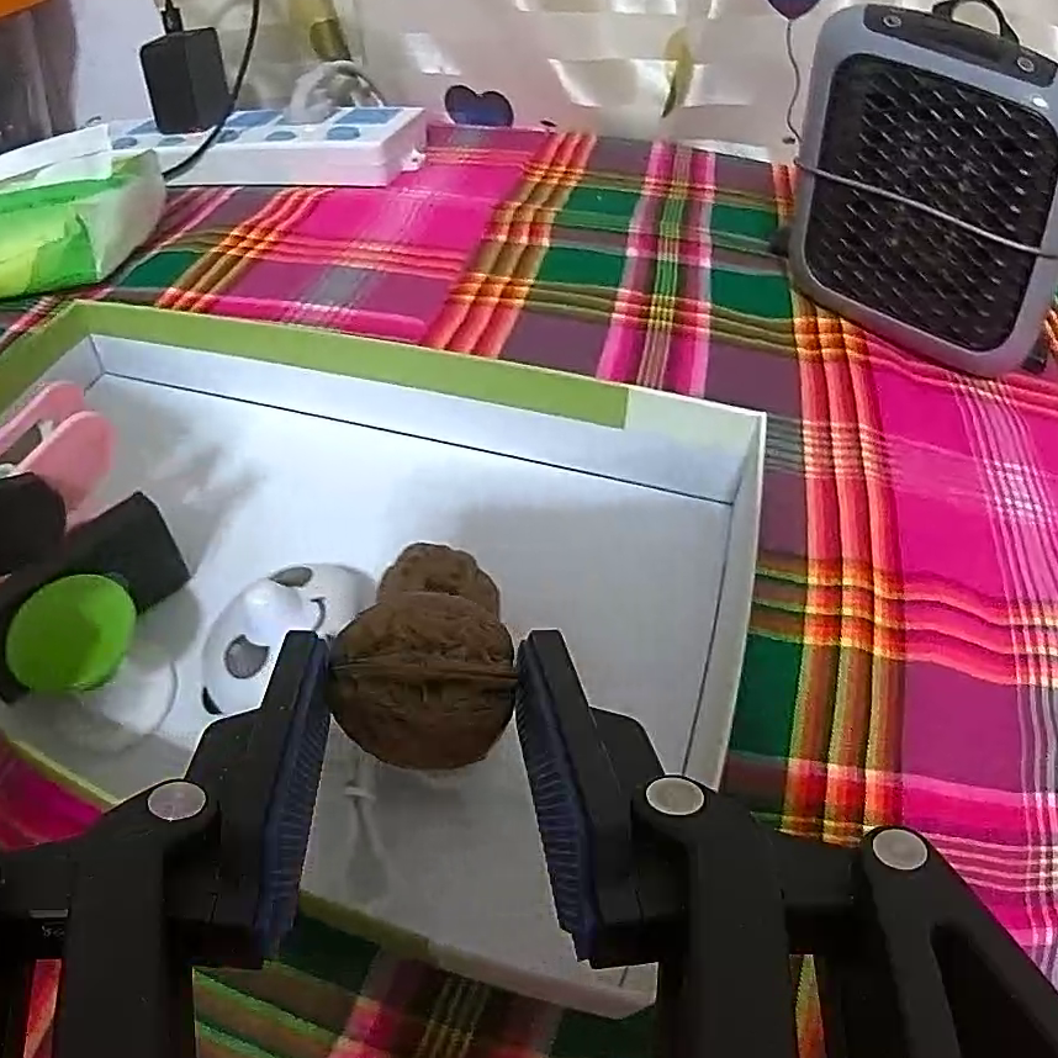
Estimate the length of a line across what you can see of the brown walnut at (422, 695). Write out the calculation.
Real span ≈ 2.8 cm
Opposite edges: (416, 768), (431, 591)
Span in the image = √((431 - 416)² + (768 - 591)²) = 178 px
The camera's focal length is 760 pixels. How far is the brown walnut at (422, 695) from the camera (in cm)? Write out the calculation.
Distance = focal length · real span / span in the image = 760 · 2.8 / 178 = 12.0 cm
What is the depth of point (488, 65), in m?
0.439
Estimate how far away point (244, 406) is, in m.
0.262
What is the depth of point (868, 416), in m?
0.234
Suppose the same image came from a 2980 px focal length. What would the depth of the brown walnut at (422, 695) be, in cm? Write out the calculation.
Distance = focal length · real span / span in the image = 2980 · 2.8 / 178 = 46.9 cm
